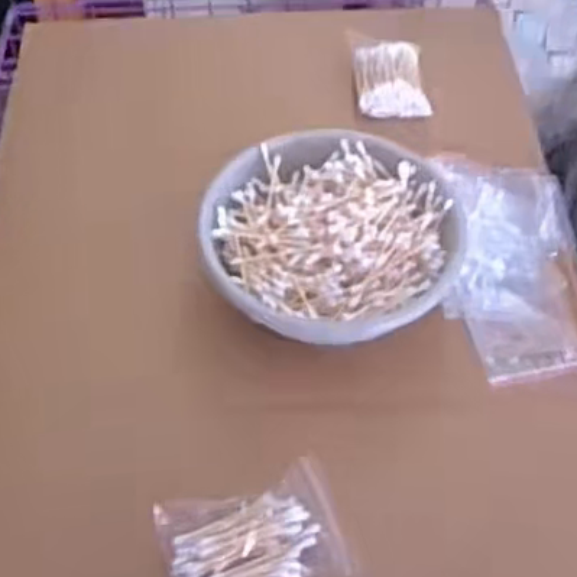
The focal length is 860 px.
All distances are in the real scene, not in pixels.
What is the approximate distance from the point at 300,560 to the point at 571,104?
81.4 centimetres

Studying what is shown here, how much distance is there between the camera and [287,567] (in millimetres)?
534

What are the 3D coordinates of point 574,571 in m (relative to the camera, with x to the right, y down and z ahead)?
(0.177, 0.175, 0.539)

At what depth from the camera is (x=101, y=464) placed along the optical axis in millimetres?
540

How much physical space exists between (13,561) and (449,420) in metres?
0.288

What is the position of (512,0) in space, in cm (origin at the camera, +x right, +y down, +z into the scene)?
(26.7, -34.3, 102.2)

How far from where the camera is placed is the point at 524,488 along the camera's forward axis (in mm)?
562

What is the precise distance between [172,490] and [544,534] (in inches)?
9.31

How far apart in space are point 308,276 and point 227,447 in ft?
0.435

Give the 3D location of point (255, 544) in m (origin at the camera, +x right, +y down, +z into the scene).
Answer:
(-0.020, 0.157, 0.534)

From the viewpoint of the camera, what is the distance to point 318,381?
594 millimetres

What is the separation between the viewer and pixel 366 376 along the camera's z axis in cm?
59.6

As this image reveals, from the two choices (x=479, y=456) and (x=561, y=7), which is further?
(x=561, y=7)

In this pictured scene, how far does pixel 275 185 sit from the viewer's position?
66.7cm

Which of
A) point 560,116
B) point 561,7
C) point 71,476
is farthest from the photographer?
point 560,116

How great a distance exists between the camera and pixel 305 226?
634 millimetres

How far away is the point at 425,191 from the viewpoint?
0.658 m

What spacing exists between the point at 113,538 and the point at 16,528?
5.7 centimetres

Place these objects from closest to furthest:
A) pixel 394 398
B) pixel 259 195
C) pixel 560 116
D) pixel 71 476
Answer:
pixel 71 476 < pixel 394 398 < pixel 259 195 < pixel 560 116

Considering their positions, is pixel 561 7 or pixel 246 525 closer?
pixel 246 525

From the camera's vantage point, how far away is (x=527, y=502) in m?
0.558

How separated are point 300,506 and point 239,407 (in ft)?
0.258

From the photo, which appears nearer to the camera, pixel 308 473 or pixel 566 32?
pixel 308 473
